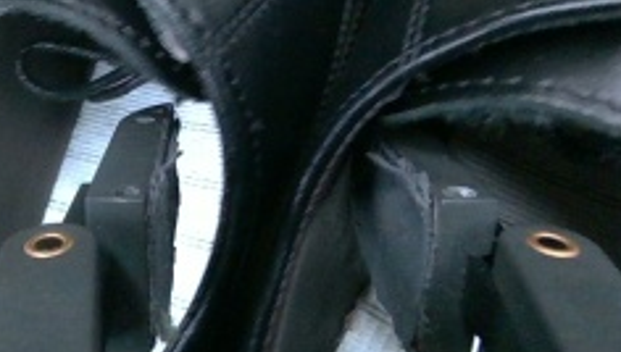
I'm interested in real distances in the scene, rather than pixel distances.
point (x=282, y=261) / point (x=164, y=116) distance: 1.2 in
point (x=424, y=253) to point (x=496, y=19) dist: 1.3 in
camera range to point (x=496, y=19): 3.1 in
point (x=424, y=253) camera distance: 3.1 in
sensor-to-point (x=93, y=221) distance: 2.8 in
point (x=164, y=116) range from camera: 3.7 in
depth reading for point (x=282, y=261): 3.5 in
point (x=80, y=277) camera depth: 2.4 in
